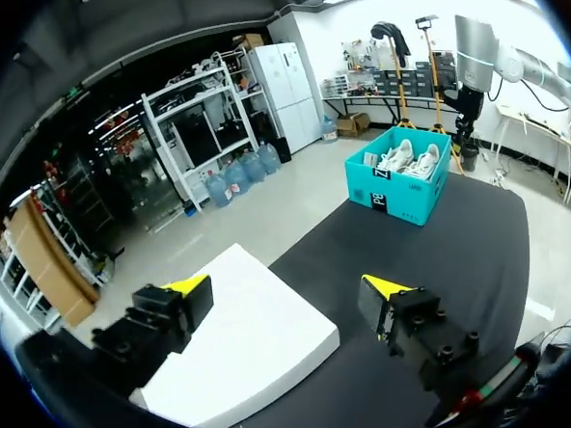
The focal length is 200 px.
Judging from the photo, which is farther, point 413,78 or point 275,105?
point 275,105

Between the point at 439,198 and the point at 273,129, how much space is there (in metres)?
2.842

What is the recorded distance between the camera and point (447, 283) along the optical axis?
0.347 meters

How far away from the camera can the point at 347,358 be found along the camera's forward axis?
1.039 feet

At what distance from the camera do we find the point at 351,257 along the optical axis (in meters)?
0.516

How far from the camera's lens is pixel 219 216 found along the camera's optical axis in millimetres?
2406

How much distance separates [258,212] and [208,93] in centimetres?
171.1

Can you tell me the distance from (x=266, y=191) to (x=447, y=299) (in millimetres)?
2370

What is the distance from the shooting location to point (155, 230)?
2636 millimetres

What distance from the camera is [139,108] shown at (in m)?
2.063

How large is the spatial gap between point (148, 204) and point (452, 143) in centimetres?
495.5

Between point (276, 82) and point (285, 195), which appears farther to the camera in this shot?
point (276, 82)

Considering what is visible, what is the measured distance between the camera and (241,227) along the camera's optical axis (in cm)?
210.6

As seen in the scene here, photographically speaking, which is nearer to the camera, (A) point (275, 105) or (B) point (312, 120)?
(A) point (275, 105)

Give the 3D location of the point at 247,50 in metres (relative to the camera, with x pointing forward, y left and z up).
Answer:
(2.310, 0.587, 2.480)

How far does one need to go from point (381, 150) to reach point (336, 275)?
21.71 inches

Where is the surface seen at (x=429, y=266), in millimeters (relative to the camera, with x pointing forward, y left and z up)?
(404, -360, -136)

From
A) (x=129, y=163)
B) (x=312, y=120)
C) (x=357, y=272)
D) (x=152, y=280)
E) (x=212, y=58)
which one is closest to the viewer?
(x=357, y=272)

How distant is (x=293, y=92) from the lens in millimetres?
2825

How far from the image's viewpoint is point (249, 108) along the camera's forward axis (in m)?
2.856

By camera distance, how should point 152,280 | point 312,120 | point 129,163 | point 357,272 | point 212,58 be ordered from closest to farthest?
point 357,272
point 152,280
point 212,58
point 129,163
point 312,120

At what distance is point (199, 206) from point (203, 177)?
412 millimetres

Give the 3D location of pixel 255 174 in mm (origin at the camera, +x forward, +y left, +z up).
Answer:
(2769, 423, 543)
